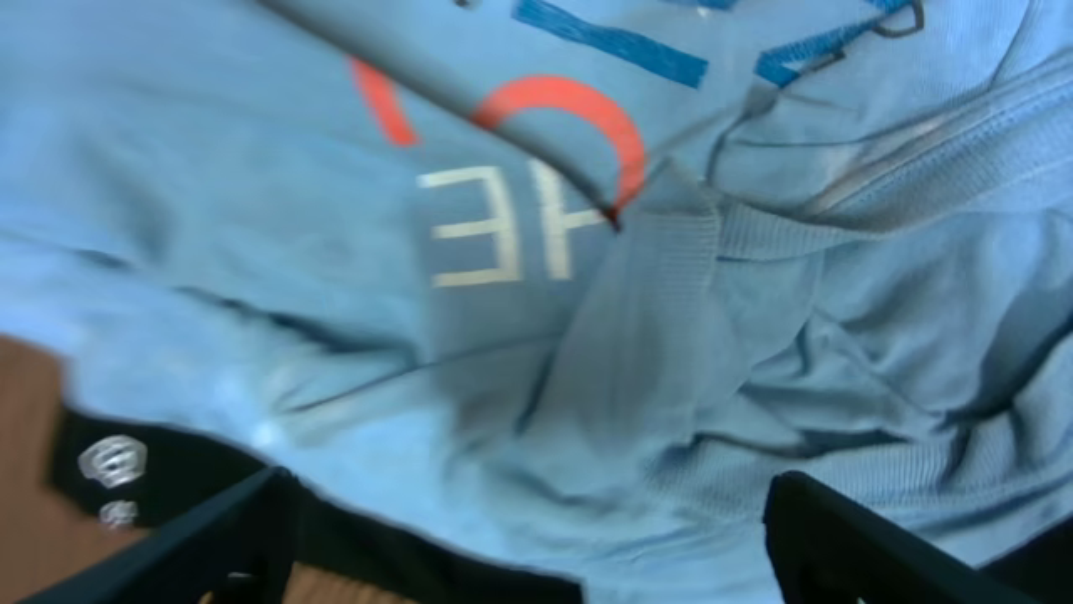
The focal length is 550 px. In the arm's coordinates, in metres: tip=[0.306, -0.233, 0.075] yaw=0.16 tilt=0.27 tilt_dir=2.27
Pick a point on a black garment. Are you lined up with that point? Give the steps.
Black garment: pixel (195, 467)
Spot straight below the gripper: (564, 375)
Gap right in the image ≈ -0.133 m
Gap up in the image ≈ -0.046 m
Image right, in the arm's axes = (cos(yaw), sin(yaw)) = (cos(0.16), sin(0.16)) = (0.987, 0.159)
Image up, in the arm's axes = (-sin(yaw), cos(yaw)) = (-0.159, 0.987)
Move = gap right × image right + gap up × image up = -0.133 × (0.987, 0.159) + (-0.046) × (-0.159, 0.987) = (-0.124, -0.067) m
Target = tip + move = (0.306, -0.233) + (-0.124, -0.067) = (0.182, -0.300) m
Length of the move = √((-0.124)² + (-0.067)²) = 0.141 m
Lined up (within 0.02 m)? 0.141 ≥ 0.02, so no
